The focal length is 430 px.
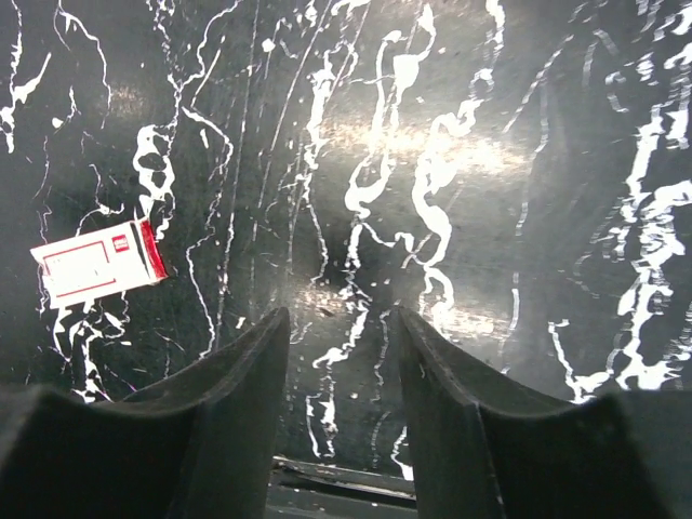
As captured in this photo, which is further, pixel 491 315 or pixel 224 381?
pixel 491 315

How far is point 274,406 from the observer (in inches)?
4.92

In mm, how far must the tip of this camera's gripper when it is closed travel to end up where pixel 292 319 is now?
123

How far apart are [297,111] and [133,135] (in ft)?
0.33

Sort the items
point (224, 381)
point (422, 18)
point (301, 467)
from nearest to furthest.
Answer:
point (224, 381)
point (422, 18)
point (301, 467)

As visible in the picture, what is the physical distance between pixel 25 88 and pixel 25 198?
66mm

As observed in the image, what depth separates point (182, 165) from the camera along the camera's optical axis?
10.03 inches

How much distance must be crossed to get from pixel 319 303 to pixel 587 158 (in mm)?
180

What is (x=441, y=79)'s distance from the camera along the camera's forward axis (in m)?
0.24

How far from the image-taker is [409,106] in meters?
0.24

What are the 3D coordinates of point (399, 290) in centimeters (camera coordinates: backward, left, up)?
(-26.1, -3.3, -1.6)

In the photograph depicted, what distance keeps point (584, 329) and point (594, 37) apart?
0.17 m

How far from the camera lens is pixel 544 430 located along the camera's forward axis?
0.142 feet

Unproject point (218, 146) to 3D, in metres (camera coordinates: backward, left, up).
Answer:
(-0.252, 0.076, 0.070)

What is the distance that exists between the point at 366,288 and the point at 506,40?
0.16m

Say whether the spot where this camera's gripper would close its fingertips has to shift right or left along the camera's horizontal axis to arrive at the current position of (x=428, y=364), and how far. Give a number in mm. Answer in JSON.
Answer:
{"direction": "right", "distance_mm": 21}

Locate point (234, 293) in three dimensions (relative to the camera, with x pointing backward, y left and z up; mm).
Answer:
(-266, 70, -19)

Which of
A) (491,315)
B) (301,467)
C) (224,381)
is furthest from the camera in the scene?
(301,467)

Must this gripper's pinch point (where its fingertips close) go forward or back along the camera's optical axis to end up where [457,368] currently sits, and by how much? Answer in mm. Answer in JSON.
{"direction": "back", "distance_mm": 57}

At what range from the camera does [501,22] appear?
0.23 meters

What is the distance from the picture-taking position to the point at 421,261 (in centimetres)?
25.8

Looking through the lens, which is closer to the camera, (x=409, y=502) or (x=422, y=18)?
(x=422, y=18)

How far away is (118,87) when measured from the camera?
0.25m

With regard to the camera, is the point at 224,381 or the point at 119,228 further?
the point at 119,228

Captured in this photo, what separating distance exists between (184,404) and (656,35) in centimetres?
29.8

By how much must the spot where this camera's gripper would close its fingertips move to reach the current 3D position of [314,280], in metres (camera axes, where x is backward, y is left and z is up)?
(-0.113, 0.019, 0.009)

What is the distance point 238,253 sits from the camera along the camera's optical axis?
26.2 cm
